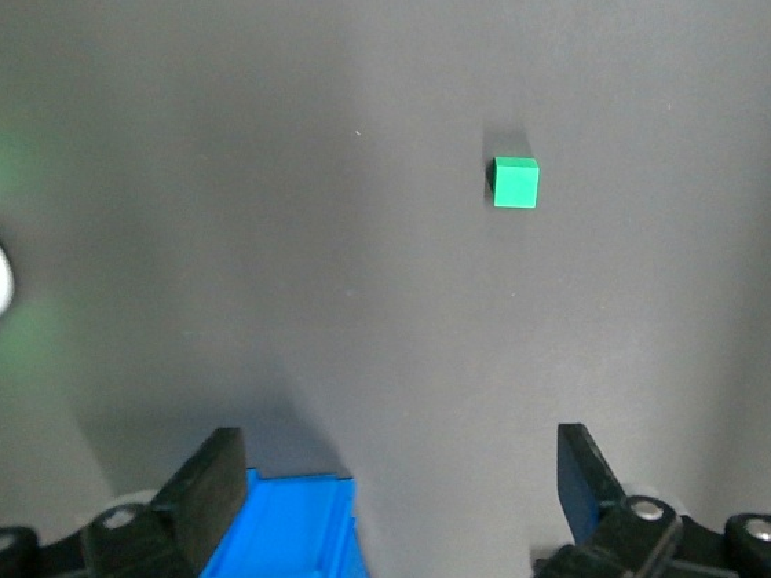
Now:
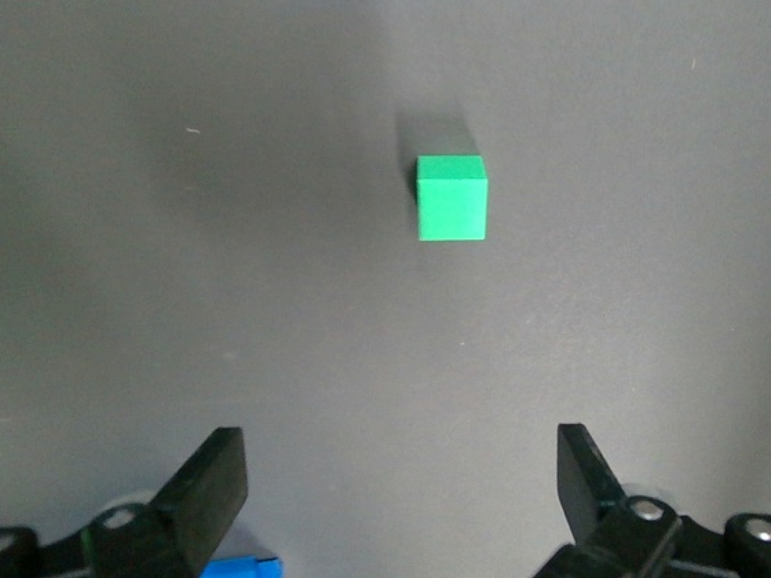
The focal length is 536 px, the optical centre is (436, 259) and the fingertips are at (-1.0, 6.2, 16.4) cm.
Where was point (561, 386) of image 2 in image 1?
[581, 335]
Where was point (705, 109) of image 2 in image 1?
[678, 135]
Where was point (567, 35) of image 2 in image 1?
[591, 86]
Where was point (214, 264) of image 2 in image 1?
[351, 224]
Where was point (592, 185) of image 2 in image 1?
[605, 181]
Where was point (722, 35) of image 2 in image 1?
[686, 90]
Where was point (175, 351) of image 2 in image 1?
[312, 287]
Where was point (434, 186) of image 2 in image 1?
[505, 170]
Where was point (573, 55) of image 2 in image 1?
[595, 98]
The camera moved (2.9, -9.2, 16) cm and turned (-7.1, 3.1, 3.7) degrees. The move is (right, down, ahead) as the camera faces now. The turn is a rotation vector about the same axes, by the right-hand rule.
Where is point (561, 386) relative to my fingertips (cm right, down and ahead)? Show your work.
Match in image 1: (581, 335)
Lens distortion: small
Corrected for the turn = (581, 335) rotated by (7.1, -3.1, -3.7) degrees = (552, 259)
Shift in y = 259 - 386 = -127 px
Pixels from centre = 259 - 259 = 0 px
Depth = (focal length * move down - pixels from centre * move ahead) / shift = (536 * (-9.2) - 0 * 16) / (-127) = (-4931.2 - 0) / (-127) = -4931.2 / (-127) = 38.8 cm
Right of the camera = (x - centre x) * depth / focal length = (561 - 436) * 38.8 / 536 = 9.0 cm
Down from the camera = (y - centre y) * depth / focal length = (386 - 259) * 38.8 / 536 = 9.2 cm
From the fingertips = (right, down, depth) - fingertips = (9.0, 9.2, 38.8) - (-1.0, 6.2, 16.4) = (10.0, 3.0, 22.4) cm
Between the fingers? no
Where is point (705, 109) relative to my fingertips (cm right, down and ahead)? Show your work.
Match in image 1: (678, 135)
Lens distortion: small
Corrected for the turn = (678, 135) rotated by (7.1, -3.1, -3.7) degrees = (642, 51)
Shift in x = 642 - 705 = -63 px
Pixels from centre = 642 - 436 = 206 px
Depth = (focal length * move right - pixels from centre * move ahead) / shift = (536 * 2.9 - 206 * 16) / (-63) = (1554.4 - 3296) / (-63) = -1741.6 / (-63) = 27.6 cm
Right of the camera ≈ 14.0 cm
Down from the camera ≈ -7.8 cm
From the fingertips = (right, down, depth) - fingertips = (14.0, -7.8, 27.6) - (-1.0, 6.2, 16.4) = (15.0, -14.0, 11.2) cm
Between the fingers? no
